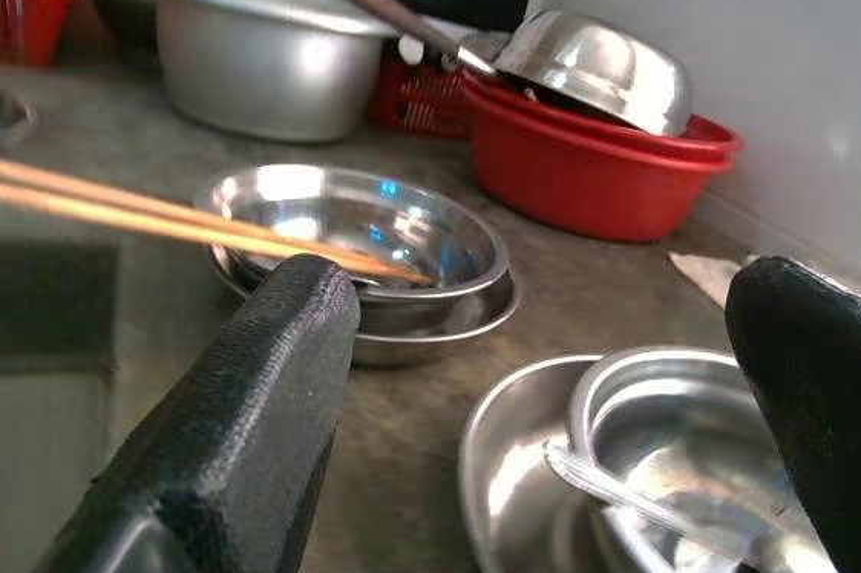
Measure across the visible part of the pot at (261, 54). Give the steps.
True span ≈ 19.1 cm
Endpoints: (157, 39), (378, 72)
Apparent span = √((378 − 157)² + (72 − 39)²) = 223 px
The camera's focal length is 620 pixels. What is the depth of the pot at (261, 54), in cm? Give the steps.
Distance = focal length × true span ÷ apparent span = 620 × 19.1 ÷ 223 = 53.1 cm
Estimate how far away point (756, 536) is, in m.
0.233
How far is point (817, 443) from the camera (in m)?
0.079
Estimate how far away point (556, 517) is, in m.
0.227
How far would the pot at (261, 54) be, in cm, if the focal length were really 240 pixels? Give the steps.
Distance = focal length × true span ÷ apparent span = 240 × 19.1 ÷ 223 = 20.6 cm
